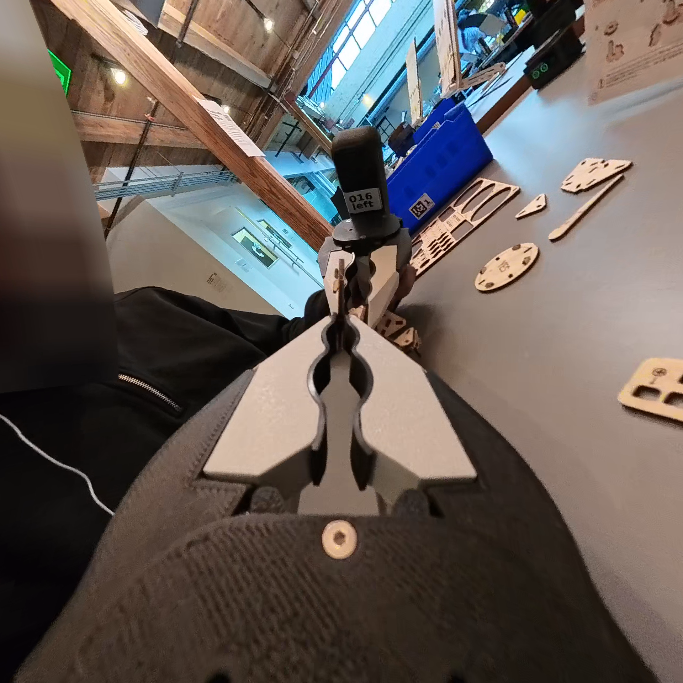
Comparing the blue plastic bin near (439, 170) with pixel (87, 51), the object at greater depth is pixel (87, 51).
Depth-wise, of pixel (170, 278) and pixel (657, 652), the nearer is pixel (657, 652).
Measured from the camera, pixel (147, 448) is 11.0 inches away.
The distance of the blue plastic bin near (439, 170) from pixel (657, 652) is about 23.0 inches.
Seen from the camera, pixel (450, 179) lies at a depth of 20.3 inches.
